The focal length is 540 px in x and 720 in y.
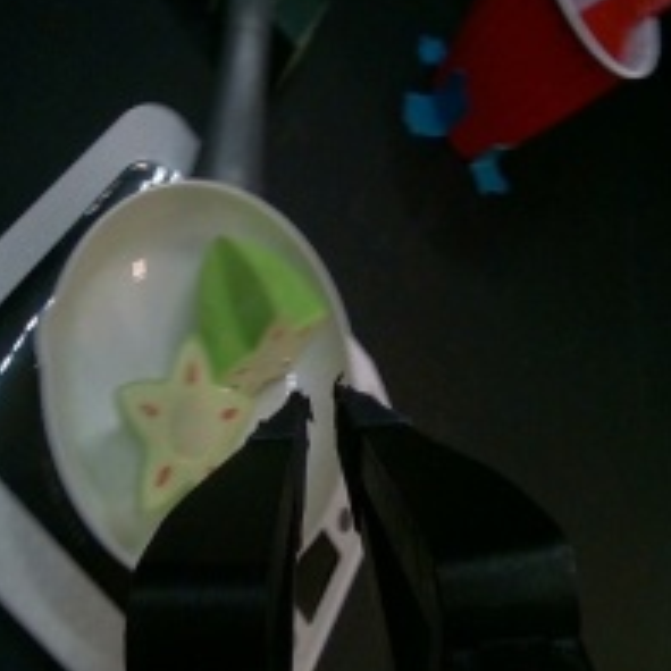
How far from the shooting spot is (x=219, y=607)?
0.229 ft

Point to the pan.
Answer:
(189,328)

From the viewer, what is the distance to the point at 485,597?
72 millimetres

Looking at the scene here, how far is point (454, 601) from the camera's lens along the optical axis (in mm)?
72

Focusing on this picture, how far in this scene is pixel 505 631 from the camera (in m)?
0.07
